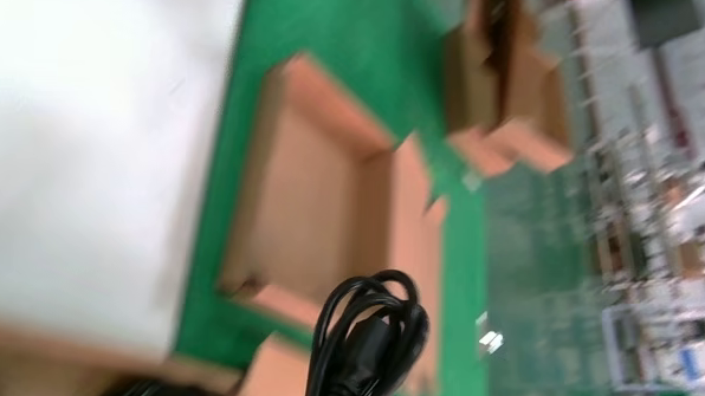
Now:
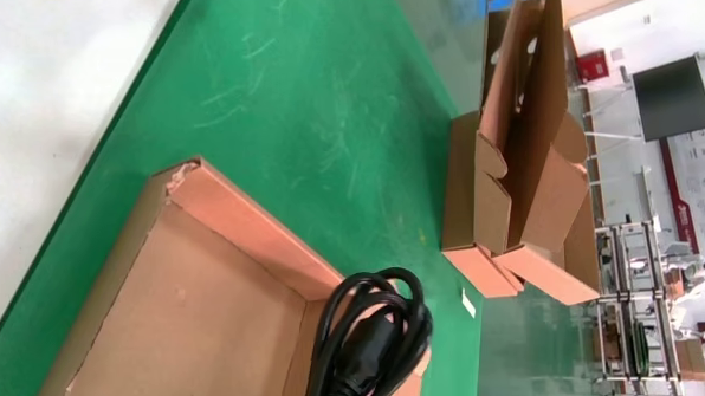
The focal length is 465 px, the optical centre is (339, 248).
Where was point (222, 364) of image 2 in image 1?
[317, 191]
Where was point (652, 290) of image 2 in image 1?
[649, 200]
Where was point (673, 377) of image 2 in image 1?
[673, 280]
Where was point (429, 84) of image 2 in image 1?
[422, 6]
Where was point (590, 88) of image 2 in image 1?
[577, 4]
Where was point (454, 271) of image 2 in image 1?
[456, 155]
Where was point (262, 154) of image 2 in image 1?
[317, 59]
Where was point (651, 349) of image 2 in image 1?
[650, 257]
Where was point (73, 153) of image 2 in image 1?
[219, 57]
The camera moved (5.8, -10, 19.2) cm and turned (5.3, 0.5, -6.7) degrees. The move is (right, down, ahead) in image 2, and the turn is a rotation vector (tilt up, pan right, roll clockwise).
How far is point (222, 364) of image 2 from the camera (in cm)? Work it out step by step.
Same point in image 1: (317, 191)
Lens distortion: small
Without the rotation = (317, 191) rotated by (-5.3, -0.5, 6.7) degrees = (317, 232)
Disparity in y = 232 - 364 = -132 px
Pixels from centre = 232 - 248 = -16 px
Depth = (focal length * move down - pixels from centre * move ahead) / disparity = (465 * (-10) - (-16) * 19.2) / (-132) = (-4650 - (-307.2)) / (-132) = -4342.8 / (-132) = 32.9 cm
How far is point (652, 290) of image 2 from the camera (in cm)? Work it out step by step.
Same point in image 1: (649, 200)
Lens distortion: small
Without the rotation = (649, 200) rotated by (-5.3, -0.5, 6.7) degrees = (644, 279)
Disparity in y = 279 - 290 = -11 px
Pixels from centre = 279 - 248 = 31 px
Depth = (focal length * move down - pixels from centre * move ahead) / disparity = (465 * (-10) - 31 * 19.2) / (-11) = (-4650 - 595.2) / (-11) = -5245.2 / (-11) = 476.8 cm
